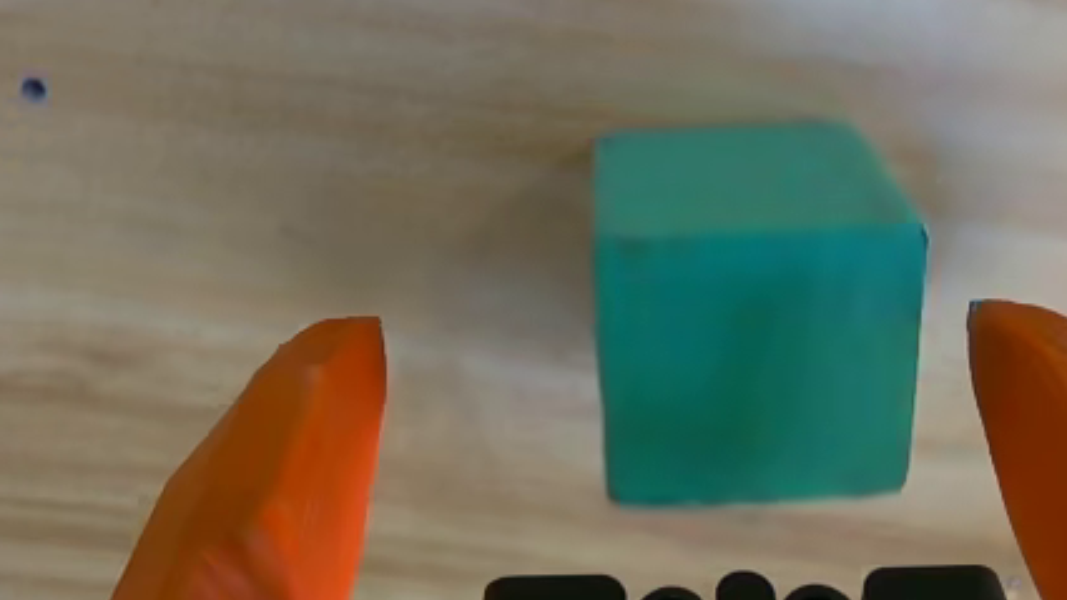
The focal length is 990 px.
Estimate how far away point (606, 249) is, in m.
0.117
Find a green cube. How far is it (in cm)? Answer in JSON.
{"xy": [756, 307], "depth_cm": 11.9}
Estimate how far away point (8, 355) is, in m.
0.168
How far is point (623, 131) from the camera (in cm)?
15.2
